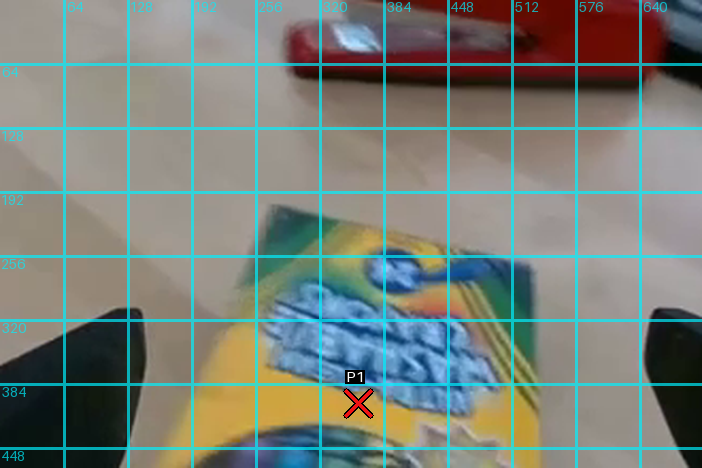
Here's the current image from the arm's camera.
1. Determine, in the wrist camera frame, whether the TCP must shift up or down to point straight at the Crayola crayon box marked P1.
down
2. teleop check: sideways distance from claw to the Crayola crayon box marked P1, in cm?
left 0.5
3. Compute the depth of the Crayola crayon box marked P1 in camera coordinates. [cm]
14.2
